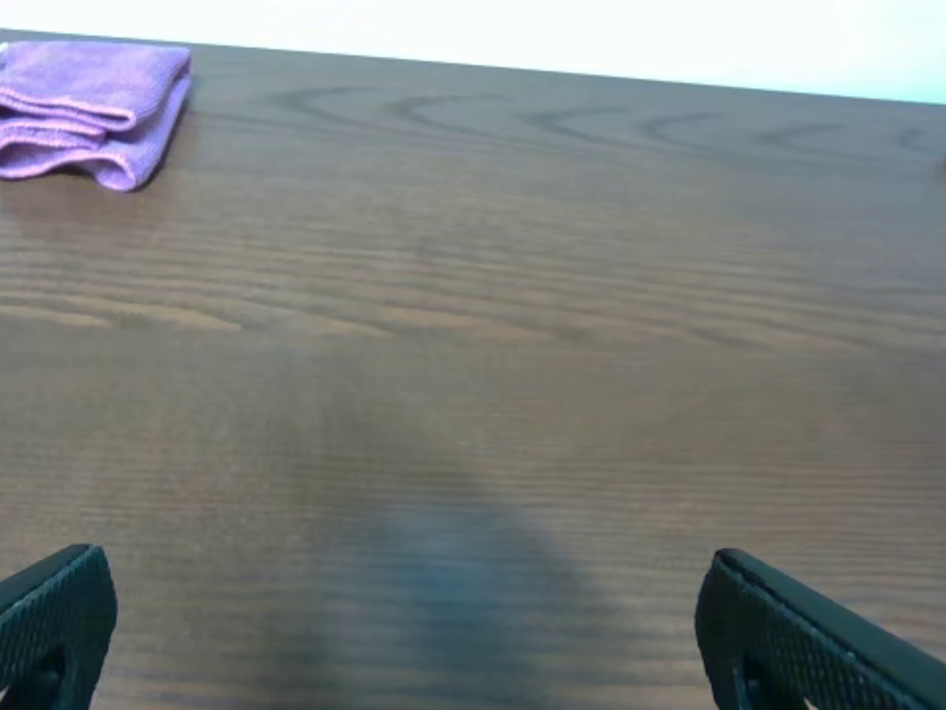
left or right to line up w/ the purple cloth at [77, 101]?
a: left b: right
a
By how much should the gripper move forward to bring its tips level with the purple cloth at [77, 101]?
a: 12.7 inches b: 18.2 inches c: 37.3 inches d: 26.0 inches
a
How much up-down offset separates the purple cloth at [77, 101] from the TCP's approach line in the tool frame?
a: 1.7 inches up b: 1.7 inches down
a
